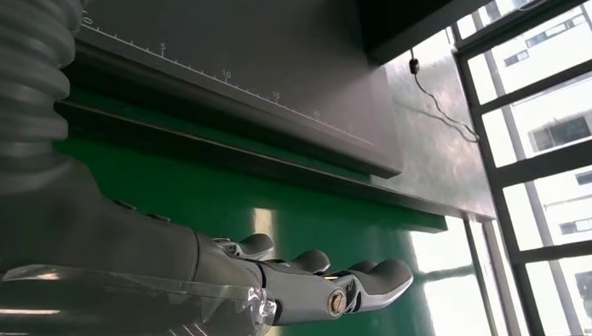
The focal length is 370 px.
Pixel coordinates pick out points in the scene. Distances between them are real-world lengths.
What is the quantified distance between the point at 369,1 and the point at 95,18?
36.1cm

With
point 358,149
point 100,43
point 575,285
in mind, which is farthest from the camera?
point 575,285

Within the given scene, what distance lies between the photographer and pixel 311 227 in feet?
1.441

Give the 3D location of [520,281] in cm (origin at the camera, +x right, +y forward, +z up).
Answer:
(152.9, 241.8, -77.6)

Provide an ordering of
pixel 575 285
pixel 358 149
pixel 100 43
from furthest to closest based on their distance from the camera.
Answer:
1. pixel 575 285
2. pixel 358 149
3. pixel 100 43

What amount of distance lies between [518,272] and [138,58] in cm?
285.8

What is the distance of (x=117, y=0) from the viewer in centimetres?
24.5

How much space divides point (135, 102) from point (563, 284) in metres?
2.868

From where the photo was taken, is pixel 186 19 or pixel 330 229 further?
pixel 330 229

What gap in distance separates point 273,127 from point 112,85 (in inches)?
4.99

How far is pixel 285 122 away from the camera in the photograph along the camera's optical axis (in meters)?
0.324

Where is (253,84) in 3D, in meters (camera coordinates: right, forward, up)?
(-0.035, 0.308, 0.070)

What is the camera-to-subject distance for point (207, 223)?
348 millimetres

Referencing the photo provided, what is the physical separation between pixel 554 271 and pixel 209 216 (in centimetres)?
277.1

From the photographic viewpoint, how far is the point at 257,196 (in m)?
0.398

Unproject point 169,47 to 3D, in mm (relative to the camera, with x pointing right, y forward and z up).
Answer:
(-89, 262, 85)

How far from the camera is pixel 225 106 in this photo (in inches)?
11.32

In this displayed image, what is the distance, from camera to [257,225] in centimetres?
38.7

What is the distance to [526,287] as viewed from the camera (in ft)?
7.789

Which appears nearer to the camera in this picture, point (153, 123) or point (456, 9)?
point (153, 123)

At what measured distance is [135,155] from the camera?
320 mm

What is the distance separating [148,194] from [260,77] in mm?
139

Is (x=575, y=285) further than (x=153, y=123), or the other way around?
(x=575, y=285)
